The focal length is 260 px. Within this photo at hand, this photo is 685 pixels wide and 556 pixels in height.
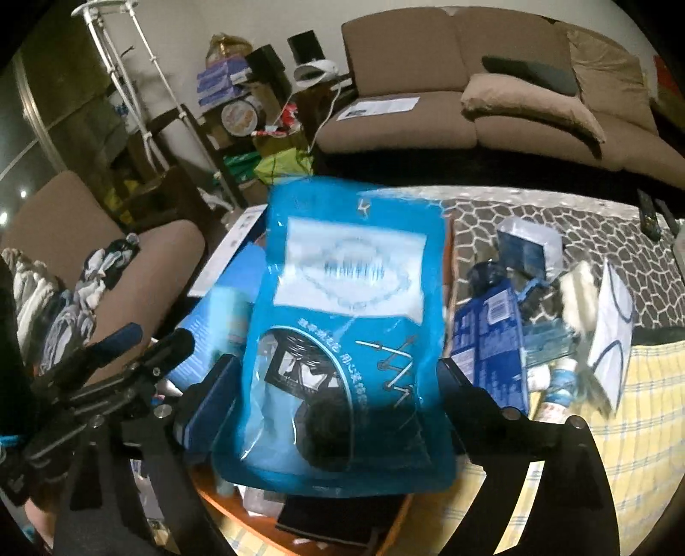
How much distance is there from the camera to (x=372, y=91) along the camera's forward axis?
43.84 inches

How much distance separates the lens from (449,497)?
157mm

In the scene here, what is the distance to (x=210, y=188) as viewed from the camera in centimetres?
118.6

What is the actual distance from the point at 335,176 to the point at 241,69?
964mm

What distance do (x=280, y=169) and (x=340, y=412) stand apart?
1210 millimetres

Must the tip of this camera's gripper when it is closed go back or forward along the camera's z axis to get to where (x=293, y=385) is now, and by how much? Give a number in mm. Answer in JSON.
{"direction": "back", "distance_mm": 26}

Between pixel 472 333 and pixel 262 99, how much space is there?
1.600m

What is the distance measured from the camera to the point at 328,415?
0.098 metres

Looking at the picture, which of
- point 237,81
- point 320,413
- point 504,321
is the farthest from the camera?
point 237,81

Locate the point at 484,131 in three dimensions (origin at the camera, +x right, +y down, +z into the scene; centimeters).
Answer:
(48.6, -50.4, 65.8)

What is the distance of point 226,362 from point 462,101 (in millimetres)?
959

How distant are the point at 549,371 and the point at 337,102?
122.1 centimetres

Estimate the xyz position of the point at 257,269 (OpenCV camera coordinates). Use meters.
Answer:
(-0.077, -0.015, 0.250)

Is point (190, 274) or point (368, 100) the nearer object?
point (190, 274)

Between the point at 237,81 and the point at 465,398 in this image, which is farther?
the point at 237,81

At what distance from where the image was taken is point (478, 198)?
39.0cm

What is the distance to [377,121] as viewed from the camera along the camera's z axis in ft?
2.640

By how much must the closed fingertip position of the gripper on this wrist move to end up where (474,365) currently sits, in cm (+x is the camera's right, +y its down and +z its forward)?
(11.6, 3.2, 6.6)

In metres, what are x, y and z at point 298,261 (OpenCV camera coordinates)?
(-0.019, -0.012, 0.132)

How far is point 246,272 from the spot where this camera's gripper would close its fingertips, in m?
0.157

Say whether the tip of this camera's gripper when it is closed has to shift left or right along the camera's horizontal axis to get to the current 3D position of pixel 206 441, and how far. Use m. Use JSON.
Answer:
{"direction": "left", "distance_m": 0.044}

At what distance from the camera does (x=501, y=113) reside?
58.9 centimetres

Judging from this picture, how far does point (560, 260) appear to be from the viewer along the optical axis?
0.216 m

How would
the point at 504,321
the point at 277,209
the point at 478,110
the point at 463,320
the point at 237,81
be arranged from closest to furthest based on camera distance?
the point at 277,209 → the point at 504,321 → the point at 463,320 → the point at 478,110 → the point at 237,81

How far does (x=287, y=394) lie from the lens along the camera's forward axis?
0.331ft

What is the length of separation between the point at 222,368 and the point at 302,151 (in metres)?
1.165

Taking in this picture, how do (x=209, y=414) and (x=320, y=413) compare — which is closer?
(x=209, y=414)
